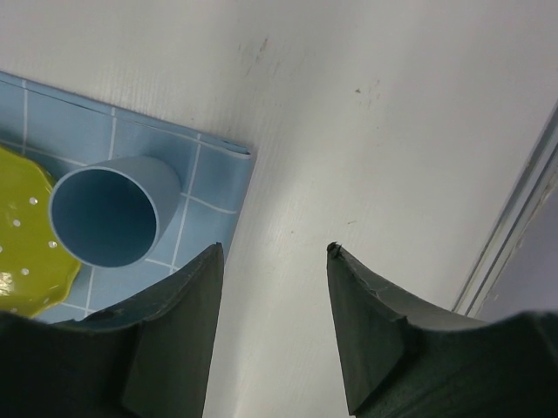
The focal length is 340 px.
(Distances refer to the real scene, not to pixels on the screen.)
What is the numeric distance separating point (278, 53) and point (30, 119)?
0.238 meters

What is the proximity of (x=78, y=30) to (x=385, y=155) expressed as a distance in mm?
299

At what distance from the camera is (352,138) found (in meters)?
0.324

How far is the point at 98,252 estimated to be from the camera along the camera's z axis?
0.840 ft

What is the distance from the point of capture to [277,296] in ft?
1.243

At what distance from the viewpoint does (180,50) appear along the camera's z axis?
0.298 metres

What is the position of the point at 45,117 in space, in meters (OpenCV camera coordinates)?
(-0.217, -0.086, 0.314)

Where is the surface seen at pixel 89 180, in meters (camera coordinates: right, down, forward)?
(-0.146, -0.023, 0.261)

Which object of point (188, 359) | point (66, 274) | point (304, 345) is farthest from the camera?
point (304, 345)

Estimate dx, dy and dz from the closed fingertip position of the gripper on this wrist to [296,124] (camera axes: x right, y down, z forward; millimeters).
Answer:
(18, -98, 170)

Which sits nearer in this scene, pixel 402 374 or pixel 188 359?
pixel 402 374

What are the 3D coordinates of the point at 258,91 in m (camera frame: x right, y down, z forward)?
(-0.019, -0.108, 0.311)

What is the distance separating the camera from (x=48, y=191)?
0.326 m

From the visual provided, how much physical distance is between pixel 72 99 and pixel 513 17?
39.9 cm

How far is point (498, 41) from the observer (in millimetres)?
299

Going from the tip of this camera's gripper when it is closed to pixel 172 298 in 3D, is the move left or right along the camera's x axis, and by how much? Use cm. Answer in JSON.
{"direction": "left", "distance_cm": 2.5}

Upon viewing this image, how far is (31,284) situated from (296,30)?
372mm

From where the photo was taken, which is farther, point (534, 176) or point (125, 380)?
point (534, 176)

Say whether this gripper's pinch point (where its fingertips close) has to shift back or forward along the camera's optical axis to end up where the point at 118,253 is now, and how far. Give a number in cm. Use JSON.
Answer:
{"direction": "forward", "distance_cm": 11.1}

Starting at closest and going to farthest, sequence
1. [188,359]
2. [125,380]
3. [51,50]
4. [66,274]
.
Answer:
[125,380], [188,359], [51,50], [66,274]

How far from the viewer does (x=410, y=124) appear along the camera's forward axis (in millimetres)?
321

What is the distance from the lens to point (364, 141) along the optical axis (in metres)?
0.325

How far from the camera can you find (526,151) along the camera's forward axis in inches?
13.01

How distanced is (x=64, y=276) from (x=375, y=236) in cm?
32.8

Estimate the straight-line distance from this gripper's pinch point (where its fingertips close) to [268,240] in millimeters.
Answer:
209

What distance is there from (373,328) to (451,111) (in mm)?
303

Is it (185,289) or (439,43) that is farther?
(439,43)
